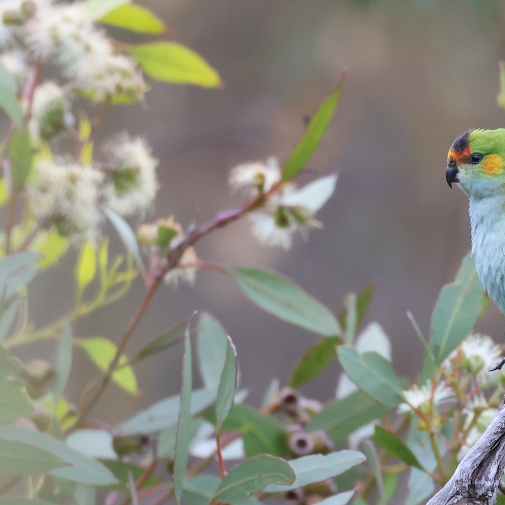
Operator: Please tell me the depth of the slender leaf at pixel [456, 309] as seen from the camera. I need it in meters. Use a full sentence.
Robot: The depth of the slender leaf at pixel [456, 309] is 0.544m.
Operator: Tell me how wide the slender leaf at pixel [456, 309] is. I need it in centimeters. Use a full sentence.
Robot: Measured across, the slender leaf at pixel [456, 309] comes to 2.3cm.
